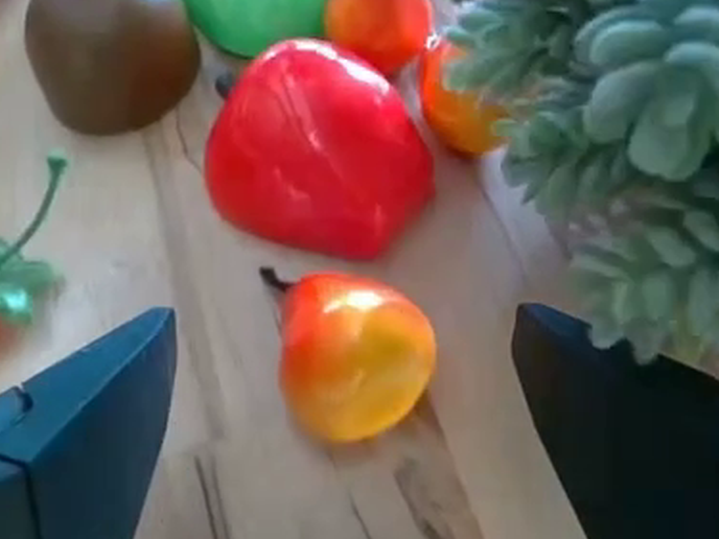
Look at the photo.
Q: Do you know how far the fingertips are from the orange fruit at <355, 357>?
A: Looks like 0.8 cm.
